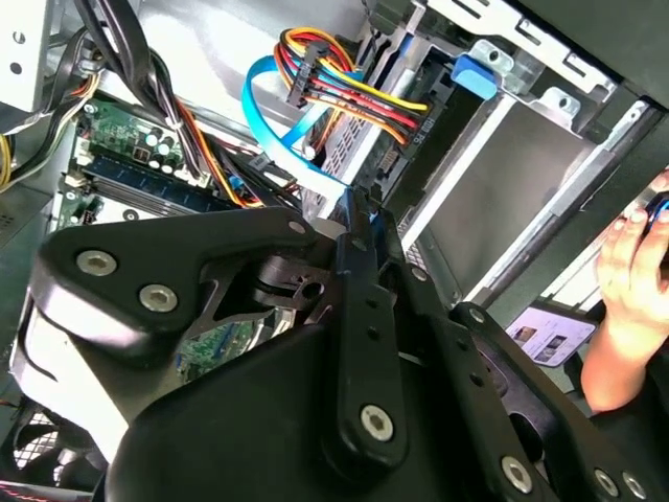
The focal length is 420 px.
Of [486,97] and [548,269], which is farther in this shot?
[548,269]

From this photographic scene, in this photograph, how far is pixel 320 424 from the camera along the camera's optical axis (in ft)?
0.226

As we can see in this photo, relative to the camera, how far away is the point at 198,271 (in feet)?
0.270

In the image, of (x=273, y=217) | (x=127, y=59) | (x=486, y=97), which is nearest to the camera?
(x=273, y=217)

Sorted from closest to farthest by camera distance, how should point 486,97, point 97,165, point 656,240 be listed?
point 486,97 < point 97,165 < point 656,240

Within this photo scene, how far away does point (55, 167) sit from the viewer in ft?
1.009

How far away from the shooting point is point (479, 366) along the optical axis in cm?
9.1

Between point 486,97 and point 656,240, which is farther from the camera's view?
point 656,240

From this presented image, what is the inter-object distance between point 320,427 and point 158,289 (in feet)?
0.121

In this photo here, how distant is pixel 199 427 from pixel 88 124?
0.288 m

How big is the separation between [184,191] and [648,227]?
39.3cm

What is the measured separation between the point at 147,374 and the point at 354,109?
0.119 meters

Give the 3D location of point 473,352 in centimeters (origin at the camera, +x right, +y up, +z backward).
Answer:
(3.2, -2.4, -9.4)

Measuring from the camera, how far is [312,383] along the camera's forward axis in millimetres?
77

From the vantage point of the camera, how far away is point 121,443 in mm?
57

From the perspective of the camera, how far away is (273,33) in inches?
10.89

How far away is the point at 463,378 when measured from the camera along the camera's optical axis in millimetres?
85

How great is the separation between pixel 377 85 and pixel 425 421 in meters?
0.161

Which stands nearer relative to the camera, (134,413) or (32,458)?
(134,413)

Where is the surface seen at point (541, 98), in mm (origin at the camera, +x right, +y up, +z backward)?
(80, 57, -158)

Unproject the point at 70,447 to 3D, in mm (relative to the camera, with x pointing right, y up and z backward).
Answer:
(-197, -150, -307)

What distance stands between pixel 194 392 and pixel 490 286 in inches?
6.34

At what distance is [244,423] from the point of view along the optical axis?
0.210ft
